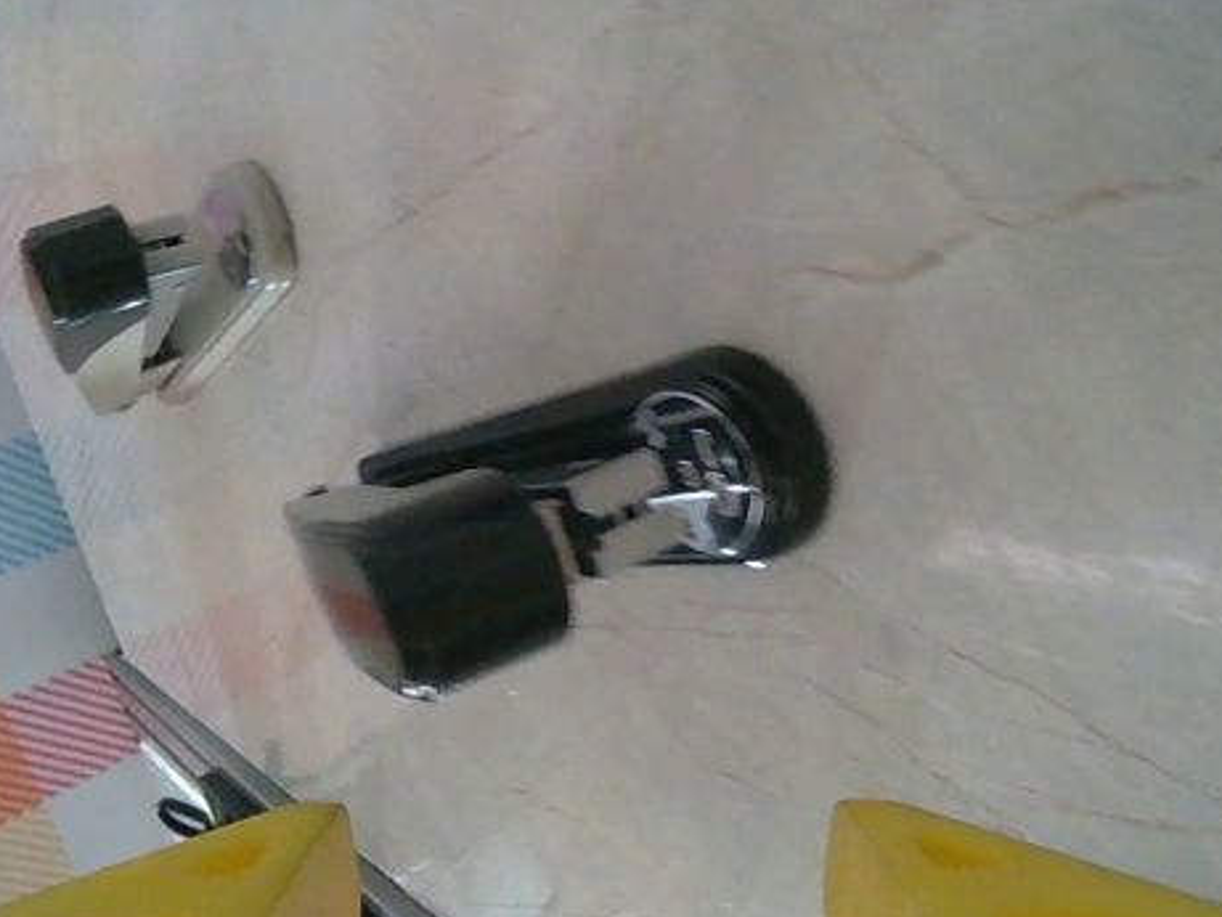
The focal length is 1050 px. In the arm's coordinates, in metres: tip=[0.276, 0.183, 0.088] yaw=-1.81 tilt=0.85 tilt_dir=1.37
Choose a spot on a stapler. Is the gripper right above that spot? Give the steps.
Stapler: pixel (144, 303)
Spot straight below the gripper: (1029, 535)
Gap right in the image ≈ -0.216 m
Gap up in the image ≈ -0.012 m, ignoring height (the point only appears above the landing spot because of the viewpoint)
Image right, in the arm's axes = (cos(yaw), sin(yaw)) = (cos(-1.81), sin(-1.81)) = (-0.237, -0.972)
Image up, in the arm's axes = (-sin(yaw), cos(yaw)) = (0.972, -0.237)
Move = gap right × image right + gap up × image up = -0.216 × (-0.237, -0.972) + (-0.012) × (0.972, -0.237) = (0.040, 0.213) m
New position = tip + move = (0.276, 0.183) + (0.040, 0.213) = (0.316, 0.396) m
Distance to move = √(0.040² + 0.213²) = 0.217 m
Lined up (within 0.02 m)? 0.217 ≥ 0.02, so no
